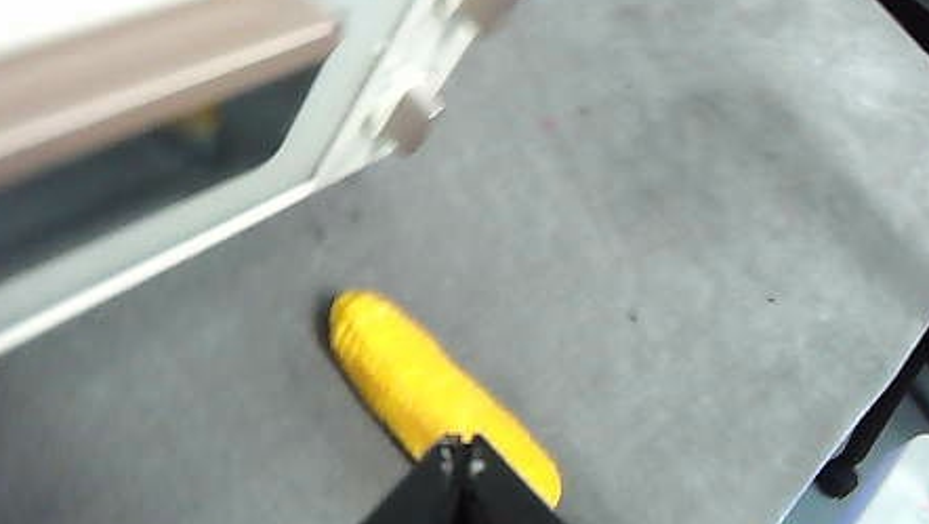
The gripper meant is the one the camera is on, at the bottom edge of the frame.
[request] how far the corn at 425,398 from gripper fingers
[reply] 28.3 cm
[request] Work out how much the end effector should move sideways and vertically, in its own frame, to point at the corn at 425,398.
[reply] left: 1.6 cm, then down: 12.0 cm
